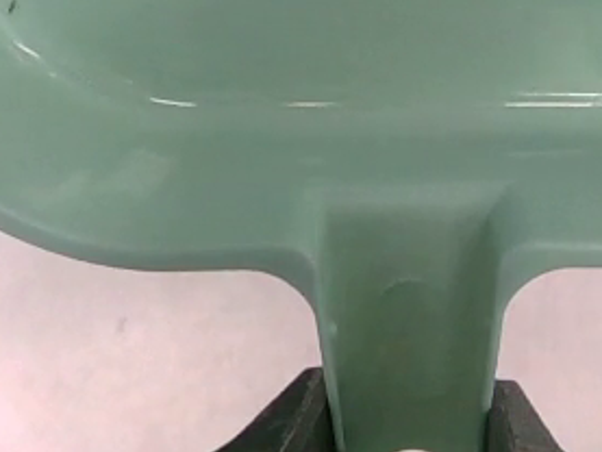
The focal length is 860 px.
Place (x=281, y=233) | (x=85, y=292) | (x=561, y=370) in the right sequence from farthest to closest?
(x=561, y=370) > (x=85, y=292) > (x=281, y=233)

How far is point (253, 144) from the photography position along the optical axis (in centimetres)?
13.1

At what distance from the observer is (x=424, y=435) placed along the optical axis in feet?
0.418

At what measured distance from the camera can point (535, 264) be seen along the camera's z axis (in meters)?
0.111

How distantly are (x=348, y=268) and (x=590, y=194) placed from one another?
0.035m

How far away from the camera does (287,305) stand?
1.298ft

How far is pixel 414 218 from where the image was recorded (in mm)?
116

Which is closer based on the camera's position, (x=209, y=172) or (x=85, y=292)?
(x=209, y=172)

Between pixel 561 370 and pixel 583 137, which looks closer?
pixel 583 137

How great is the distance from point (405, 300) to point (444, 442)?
0.082ft

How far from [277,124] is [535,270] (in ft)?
0.148

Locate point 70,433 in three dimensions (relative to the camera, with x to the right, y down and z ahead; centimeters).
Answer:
(-9.8, 9.0, 38.2)

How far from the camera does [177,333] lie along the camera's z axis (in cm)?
38.7

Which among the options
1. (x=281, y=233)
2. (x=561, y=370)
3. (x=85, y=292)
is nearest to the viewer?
(x=281, y=233)

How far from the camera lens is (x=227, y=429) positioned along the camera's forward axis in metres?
0.397

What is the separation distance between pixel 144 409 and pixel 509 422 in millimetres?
297

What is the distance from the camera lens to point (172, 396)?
1.279 ft

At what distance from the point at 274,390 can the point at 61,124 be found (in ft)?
0.940

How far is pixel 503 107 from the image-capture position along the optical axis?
127mm

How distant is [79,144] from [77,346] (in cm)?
26.6

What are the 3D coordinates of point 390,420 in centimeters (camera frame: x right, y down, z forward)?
(1.3, 2.9, 12.7)

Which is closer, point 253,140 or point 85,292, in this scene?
point 253,140

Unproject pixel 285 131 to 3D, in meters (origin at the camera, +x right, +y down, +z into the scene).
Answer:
(-0.002, -0.014, 0.132)
